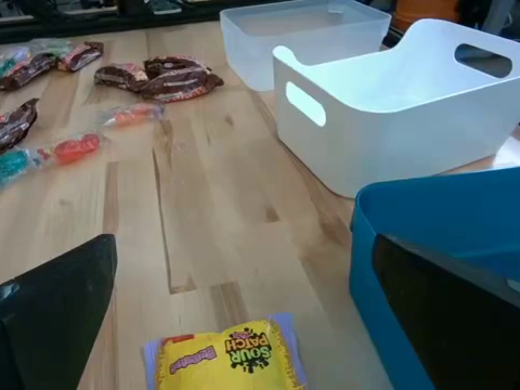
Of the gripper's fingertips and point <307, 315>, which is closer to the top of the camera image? The gripper's fingertips
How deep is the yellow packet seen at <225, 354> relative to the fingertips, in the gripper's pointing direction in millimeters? 41
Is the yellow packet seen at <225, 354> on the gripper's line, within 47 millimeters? No
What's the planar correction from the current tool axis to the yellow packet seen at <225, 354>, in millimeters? 9 left, 82 down
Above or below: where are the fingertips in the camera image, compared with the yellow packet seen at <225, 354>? Above
